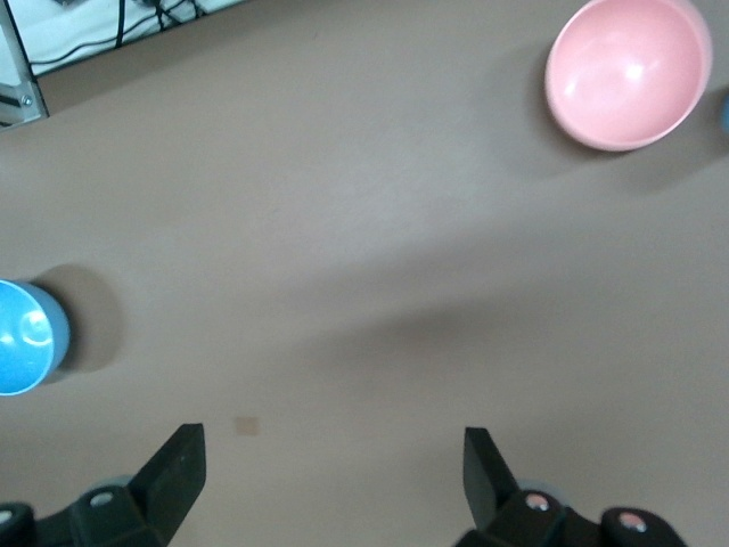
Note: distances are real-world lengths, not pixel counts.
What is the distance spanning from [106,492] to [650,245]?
506mm

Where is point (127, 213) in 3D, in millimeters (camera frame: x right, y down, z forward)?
(-280, -72, 510)

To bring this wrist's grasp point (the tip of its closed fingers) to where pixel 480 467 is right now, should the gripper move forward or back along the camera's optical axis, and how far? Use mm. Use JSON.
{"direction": "back", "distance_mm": 40}

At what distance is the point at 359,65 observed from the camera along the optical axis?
0.463 m

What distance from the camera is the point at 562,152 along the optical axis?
0.452m

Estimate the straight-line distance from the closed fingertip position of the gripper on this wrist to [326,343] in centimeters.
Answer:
34.3

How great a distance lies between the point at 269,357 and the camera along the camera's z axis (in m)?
0.514

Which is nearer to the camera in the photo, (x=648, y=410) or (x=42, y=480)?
(x=648, y=410)

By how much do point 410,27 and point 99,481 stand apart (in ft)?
2.156

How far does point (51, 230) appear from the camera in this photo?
52.3 centimetres

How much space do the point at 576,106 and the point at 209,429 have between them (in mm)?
542

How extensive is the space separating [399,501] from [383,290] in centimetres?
25.5

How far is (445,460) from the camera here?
507 millimetres

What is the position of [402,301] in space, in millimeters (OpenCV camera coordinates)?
(39, 29, 489)

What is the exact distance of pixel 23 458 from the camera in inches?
22.29

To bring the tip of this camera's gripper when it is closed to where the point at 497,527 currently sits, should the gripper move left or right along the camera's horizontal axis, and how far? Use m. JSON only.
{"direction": "right", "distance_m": 0.039}

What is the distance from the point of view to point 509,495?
0.363ft

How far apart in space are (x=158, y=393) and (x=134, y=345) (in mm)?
65

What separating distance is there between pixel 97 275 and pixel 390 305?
35.2 centimetres

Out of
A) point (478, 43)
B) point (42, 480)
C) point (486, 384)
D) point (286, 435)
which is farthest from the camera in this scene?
point (42, 480)

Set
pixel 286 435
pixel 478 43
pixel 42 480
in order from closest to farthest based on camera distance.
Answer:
pixel 478 43
pixel 286 435
pixel 42 480

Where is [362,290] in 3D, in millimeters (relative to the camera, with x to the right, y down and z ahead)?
(-5, 16, 492)

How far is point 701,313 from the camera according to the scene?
457mm

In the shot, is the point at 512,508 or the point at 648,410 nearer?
the point at 512,508

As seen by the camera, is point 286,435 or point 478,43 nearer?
point 478,43

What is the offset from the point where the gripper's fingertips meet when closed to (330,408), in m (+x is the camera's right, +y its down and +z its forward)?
(-0.032, 0.096, 0.350)

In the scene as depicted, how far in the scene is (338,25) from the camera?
46.0 centimetres
